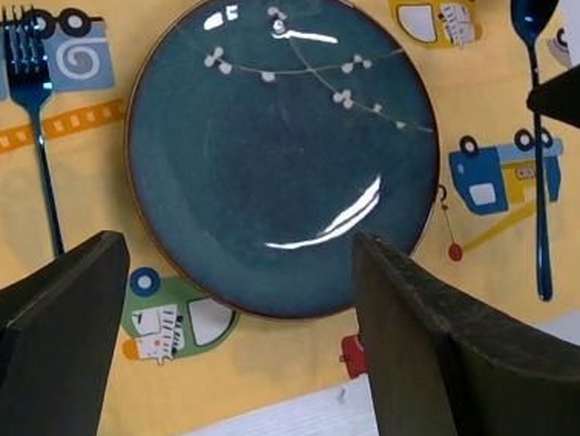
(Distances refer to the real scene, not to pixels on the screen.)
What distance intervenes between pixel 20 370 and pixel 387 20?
404 millimetres

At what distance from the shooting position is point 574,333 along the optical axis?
0.497m

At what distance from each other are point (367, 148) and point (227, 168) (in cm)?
10.1

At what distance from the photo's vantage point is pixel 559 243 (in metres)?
0.494

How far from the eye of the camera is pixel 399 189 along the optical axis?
0.415 m

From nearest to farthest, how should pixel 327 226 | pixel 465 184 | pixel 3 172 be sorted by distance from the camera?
pixel 3 172, pixel 327 226, pixel 465 184

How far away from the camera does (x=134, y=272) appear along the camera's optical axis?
1.189ft

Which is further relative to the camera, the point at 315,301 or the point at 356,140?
the point at 356,140

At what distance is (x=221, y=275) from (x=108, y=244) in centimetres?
23.1

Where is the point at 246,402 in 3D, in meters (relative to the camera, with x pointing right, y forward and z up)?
(-0.028, 0.388, -0.117)

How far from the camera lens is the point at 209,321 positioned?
1.247 feet

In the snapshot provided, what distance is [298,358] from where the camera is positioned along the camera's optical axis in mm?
402

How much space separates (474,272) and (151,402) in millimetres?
251

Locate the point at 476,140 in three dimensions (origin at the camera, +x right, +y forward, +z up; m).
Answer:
(0.142, 0.464, 0.060)

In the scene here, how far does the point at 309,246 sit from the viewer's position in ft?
1.296

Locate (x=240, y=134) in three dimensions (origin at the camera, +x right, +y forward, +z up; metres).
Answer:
(-0.032, 0.383, 0.054)

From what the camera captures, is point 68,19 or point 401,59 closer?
point 68,19

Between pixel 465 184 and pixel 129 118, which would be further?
pixel 465 184

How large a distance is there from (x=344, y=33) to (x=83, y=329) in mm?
331

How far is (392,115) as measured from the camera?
1.369 feet

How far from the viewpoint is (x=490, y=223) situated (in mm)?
466

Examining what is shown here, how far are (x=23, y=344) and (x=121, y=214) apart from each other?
0.929ft

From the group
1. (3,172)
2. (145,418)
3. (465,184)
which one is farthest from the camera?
(465,184)
